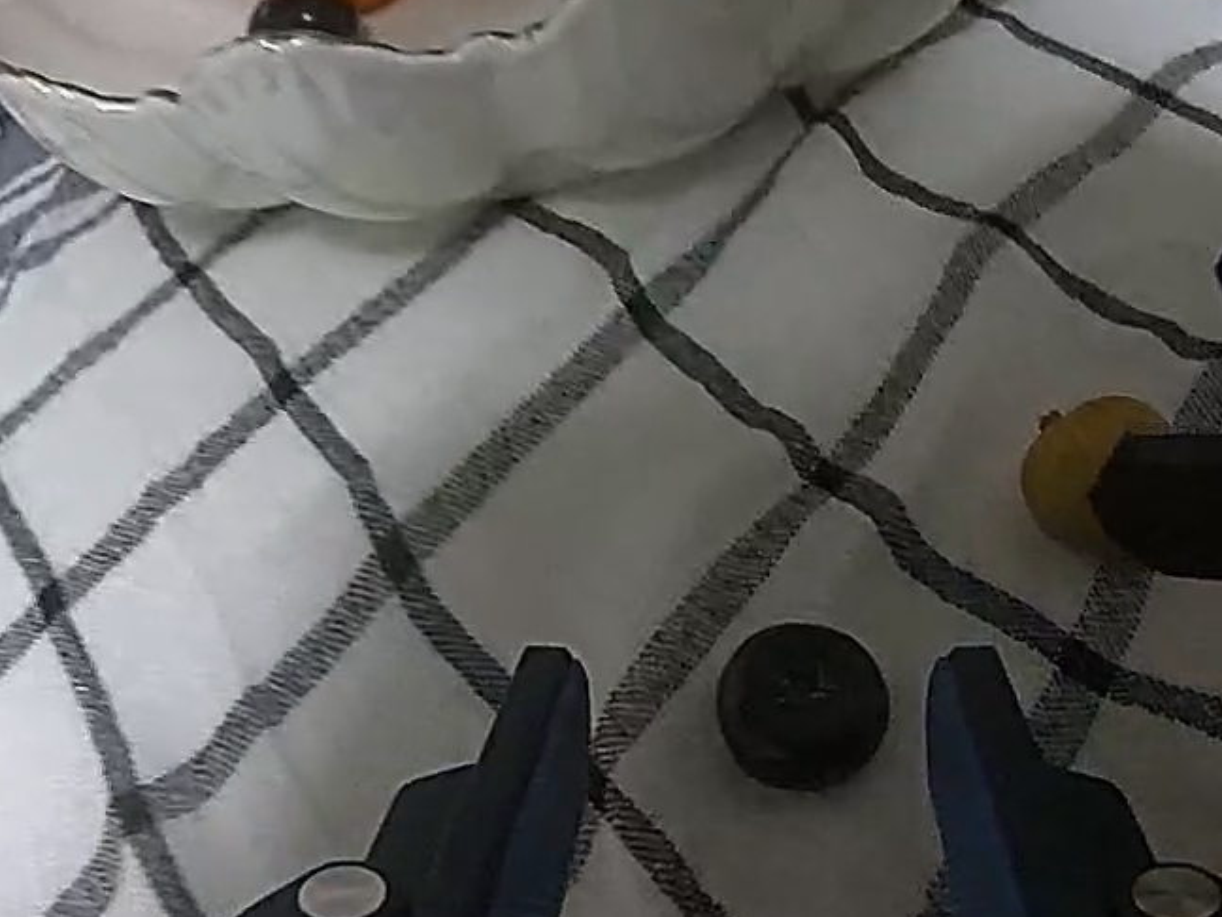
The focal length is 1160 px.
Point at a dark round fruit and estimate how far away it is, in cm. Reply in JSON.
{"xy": [806, 704], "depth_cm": 14.2}
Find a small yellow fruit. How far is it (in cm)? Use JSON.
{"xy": [1068, 457], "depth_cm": 15.4}
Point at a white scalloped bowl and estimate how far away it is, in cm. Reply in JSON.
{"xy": [617, 33], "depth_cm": 16.5}
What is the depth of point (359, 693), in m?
0.16
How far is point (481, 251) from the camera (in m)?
0.23
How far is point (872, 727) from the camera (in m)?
0.14
